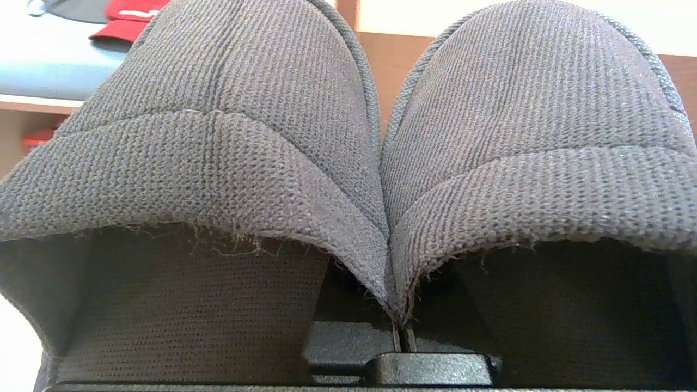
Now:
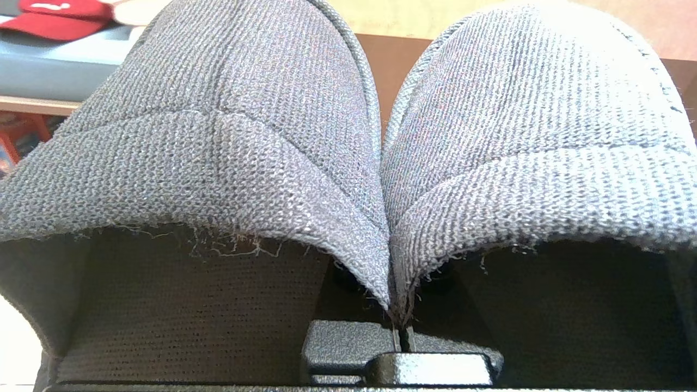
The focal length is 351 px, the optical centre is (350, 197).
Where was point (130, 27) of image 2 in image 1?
hidden
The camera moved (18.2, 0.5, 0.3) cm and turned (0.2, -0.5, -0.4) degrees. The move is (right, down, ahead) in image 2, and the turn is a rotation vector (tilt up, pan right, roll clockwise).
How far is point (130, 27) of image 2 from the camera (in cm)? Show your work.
Same point in image 1: hidden, so can't triangulate
Estimated depth ≈ 65.7 cm
